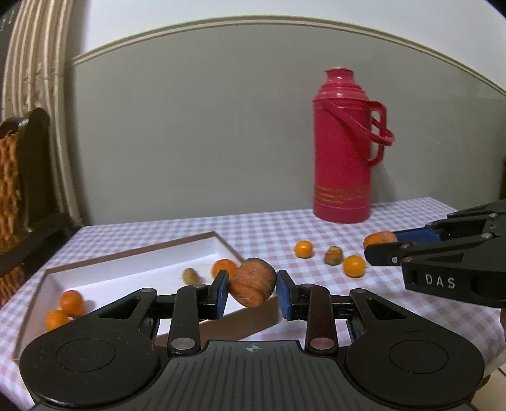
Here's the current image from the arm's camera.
If the image were flipped top-to-bottom, would the tall red flask lie to the left or right of the round orange fruit at x=222, y=263?
[A] right
[B] left
A
Which direction, left or right in the image, do you nudge the small brownish fruit at x=252, y=286 to move it nearer the tall red flask?
[A] right
[B] left
A
If the tall red flask and the small brownish fruit at x=252, y=286 were moved into a crowded drawer, which would need the larger clear patch, the tall red flask or the small brownish fruit at x=252, y=286?
[A] the small brownish fruit
[B] the tall red flask
B
Which would leave less of the scene visible when the robot holds it up to its camera, the tall red flask or the small brownish fruit at x=252, y=286?
[A] the small brownish fruit
[B] the tall red flask
B
In a camera coordinate system whose z axis points into the scene, would the tall red flask sit at a lower z than the small brownish fruit at x=252, y=286?
[A] no
[B] yes
A
